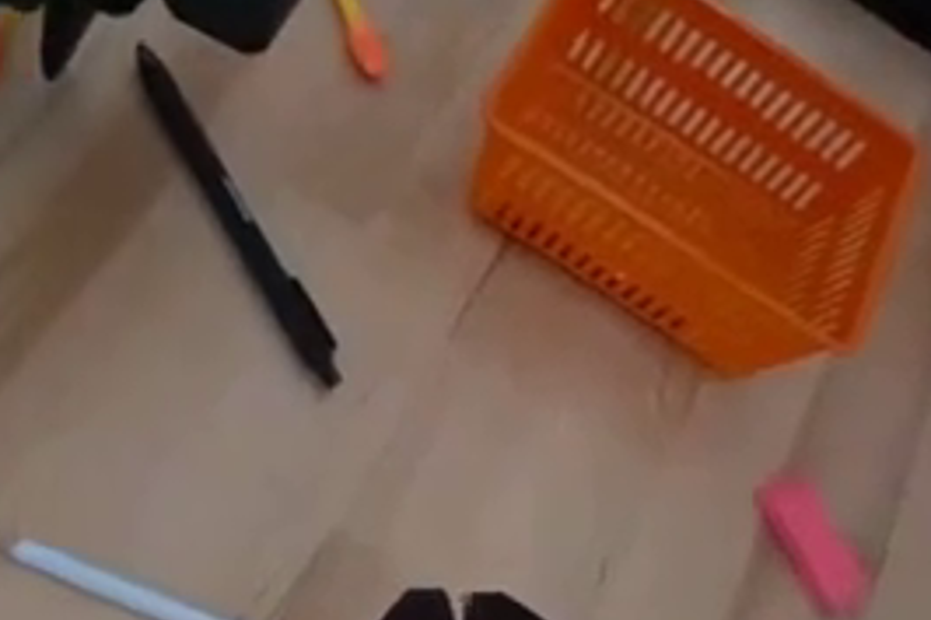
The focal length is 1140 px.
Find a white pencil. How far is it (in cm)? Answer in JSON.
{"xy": [47, 558], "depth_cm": 33.5}
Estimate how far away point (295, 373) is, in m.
0.384
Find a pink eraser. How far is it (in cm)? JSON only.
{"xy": [792, 506], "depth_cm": 41.9}
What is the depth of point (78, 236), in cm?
37.9
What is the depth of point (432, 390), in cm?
39.7
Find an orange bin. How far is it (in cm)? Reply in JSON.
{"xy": [691, 169], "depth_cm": 46.8}
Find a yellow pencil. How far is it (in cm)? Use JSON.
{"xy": [365, 43], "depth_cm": 43.5}
